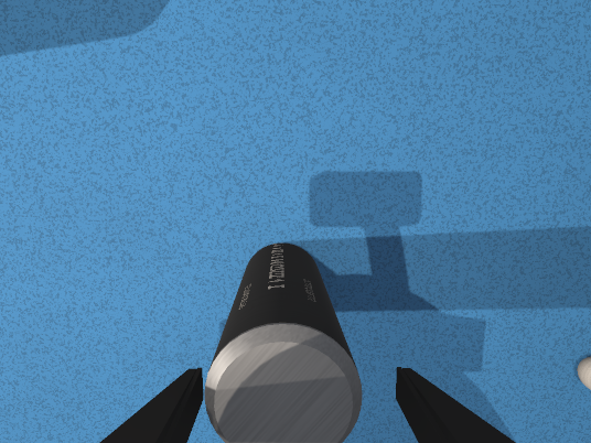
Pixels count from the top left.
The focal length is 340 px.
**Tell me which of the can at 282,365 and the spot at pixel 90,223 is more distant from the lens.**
the spot at pixel 90,223

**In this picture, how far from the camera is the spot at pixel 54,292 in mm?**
234 mm

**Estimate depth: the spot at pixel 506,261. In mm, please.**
245 mm

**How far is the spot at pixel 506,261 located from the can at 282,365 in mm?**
208 mm

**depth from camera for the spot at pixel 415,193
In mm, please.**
235 mm

